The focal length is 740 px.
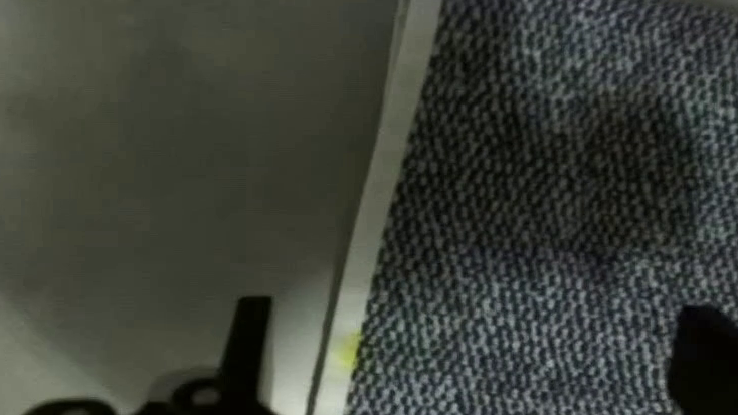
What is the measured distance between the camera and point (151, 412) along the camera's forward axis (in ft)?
0.380

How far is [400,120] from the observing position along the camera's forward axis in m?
0.198

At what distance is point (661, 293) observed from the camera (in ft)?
0.683

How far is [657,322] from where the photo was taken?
20.9 cm

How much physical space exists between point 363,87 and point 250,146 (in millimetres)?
34

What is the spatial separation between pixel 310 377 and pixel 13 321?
3.22 inches

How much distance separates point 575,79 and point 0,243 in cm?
16.0

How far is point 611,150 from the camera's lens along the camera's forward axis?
8.08 inches

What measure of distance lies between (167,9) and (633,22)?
0.124 meters

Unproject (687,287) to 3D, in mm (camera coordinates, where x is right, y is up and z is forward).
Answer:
(89, -23, 209)

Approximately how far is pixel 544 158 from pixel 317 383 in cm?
8.8

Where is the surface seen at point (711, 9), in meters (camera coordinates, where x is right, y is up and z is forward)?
(0.094, 0.054, 0.208)

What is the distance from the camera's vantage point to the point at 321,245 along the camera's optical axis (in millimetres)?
203

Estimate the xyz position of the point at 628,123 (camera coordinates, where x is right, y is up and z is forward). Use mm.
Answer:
(71, 23, 205)

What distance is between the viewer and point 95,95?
0.194 metres

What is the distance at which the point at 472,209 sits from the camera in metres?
0.201

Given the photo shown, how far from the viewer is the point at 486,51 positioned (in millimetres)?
198

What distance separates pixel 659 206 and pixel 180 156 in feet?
0.432
